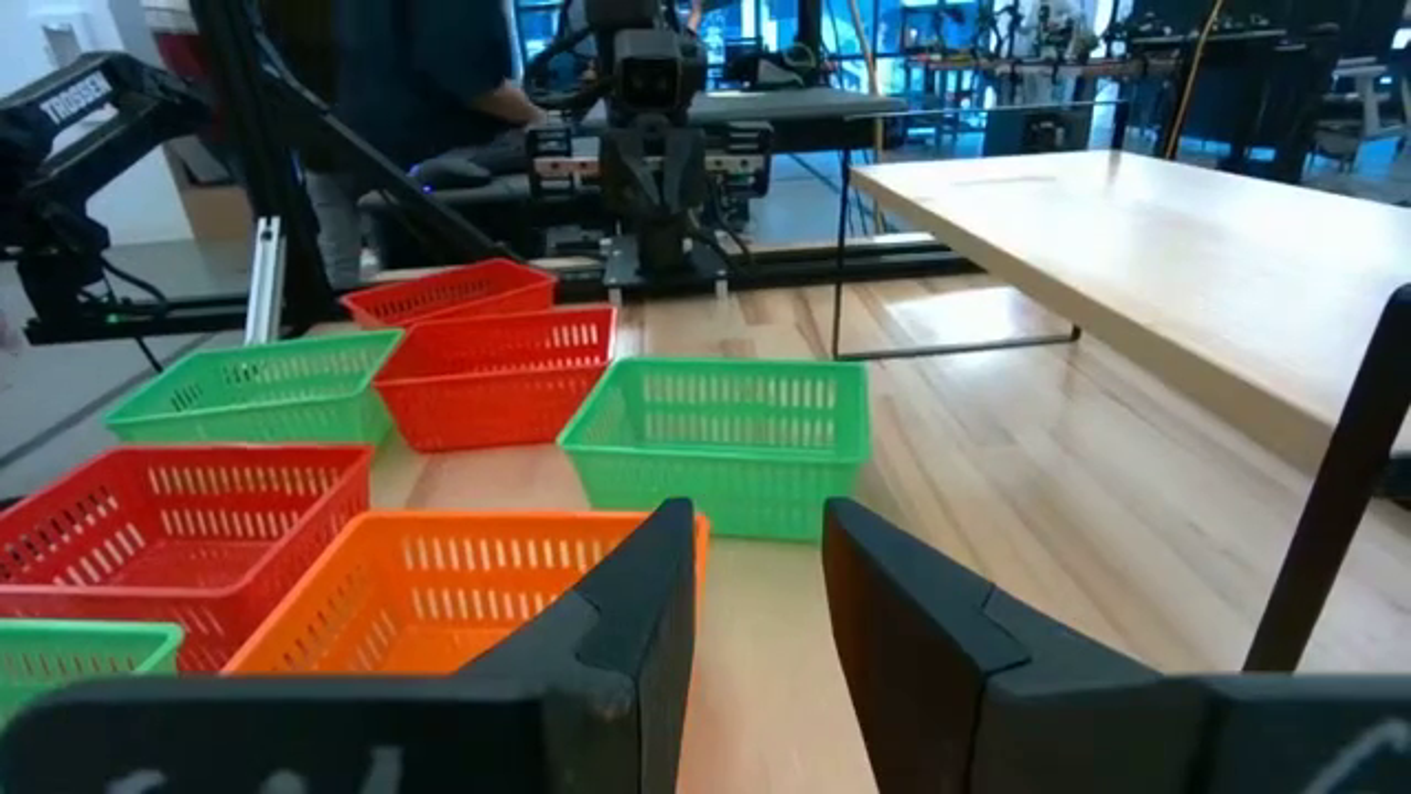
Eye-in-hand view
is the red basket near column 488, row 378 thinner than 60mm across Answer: No
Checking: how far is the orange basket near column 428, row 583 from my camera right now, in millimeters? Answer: Approximately 301mm.
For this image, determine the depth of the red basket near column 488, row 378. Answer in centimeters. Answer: That's 44.9cm.
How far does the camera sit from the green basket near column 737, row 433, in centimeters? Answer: It's about 43.4cm away.
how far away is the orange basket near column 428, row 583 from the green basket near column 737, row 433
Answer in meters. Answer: Estimated: 0.200m.
